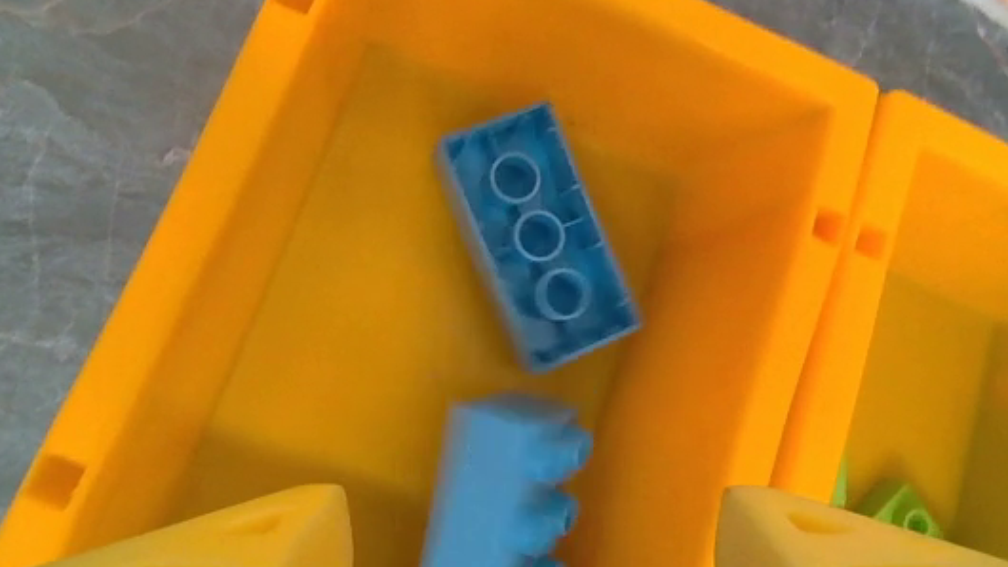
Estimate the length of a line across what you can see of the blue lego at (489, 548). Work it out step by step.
True span ≈ 3.1 cm
Endpoints: (427, 535), (561, 563)
Span in pixels = √((561 - 427)² + (563 - 535)²) = 137 px
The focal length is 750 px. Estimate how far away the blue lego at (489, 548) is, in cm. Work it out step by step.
Distance from the camera = focal length × true span / span in pixels = 750 × 3.1 / 137 = 17.0 cm
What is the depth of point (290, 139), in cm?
15.1
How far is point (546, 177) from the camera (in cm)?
19.4
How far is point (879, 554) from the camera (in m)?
0.072
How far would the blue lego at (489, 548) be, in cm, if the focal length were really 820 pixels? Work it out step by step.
Distance from the camera = focal length × true span / span in pixels = 820 × 3.1 / 137 = 18.6 cm
